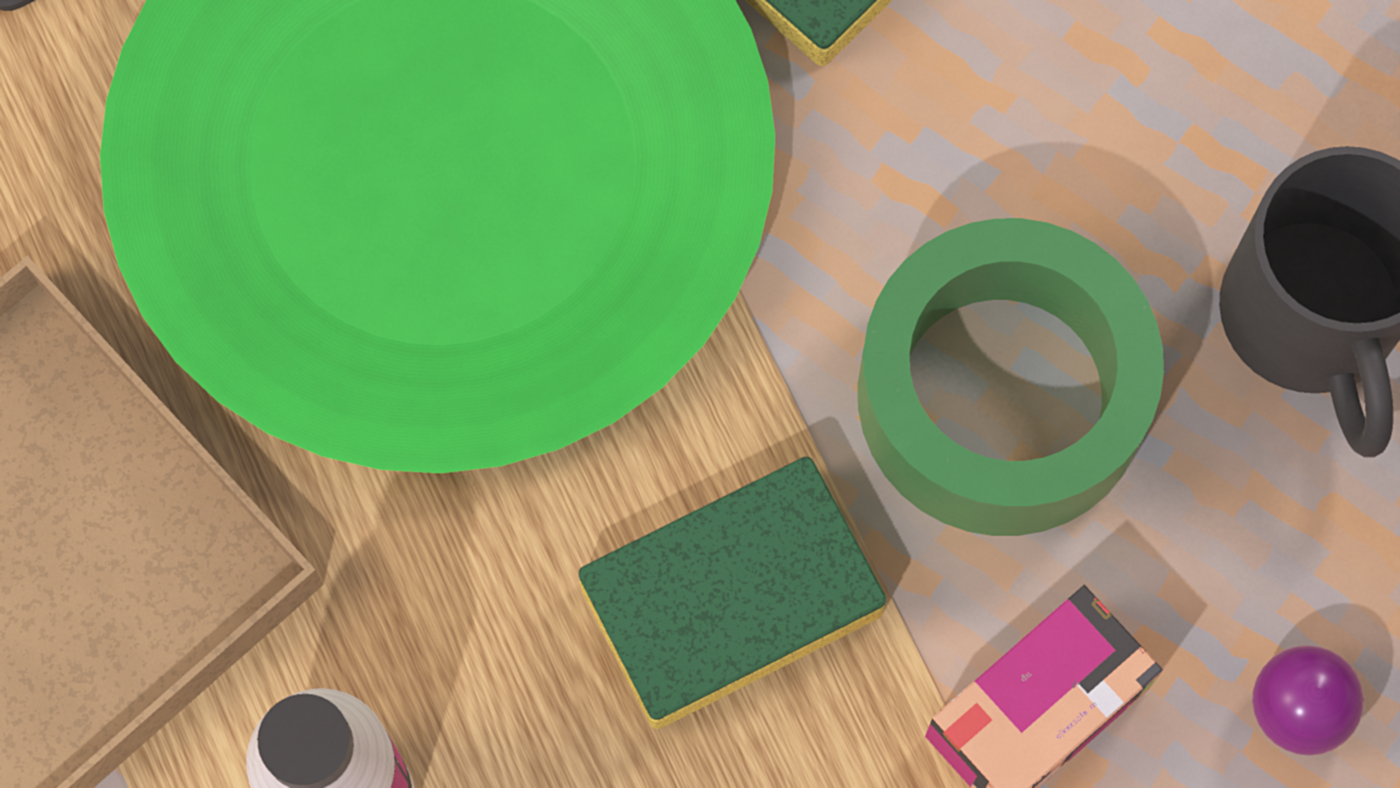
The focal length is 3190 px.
Q: Give the depth of the plate at x=436, y=211 relative to the camera. [m]
A: 1.2 m
Q: What distance is the spot at x=383, y=142 from the camera at? [m]
A: 1.2 m
Q: How far into the scene is the mug at x=1332, y=276, counting from the camera? [m]
A: 1.2 m
